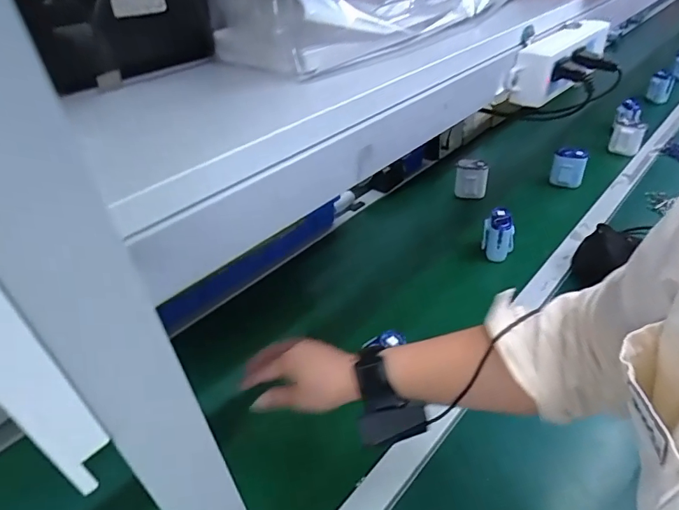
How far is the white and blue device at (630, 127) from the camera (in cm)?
118.7
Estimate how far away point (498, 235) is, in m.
0.83
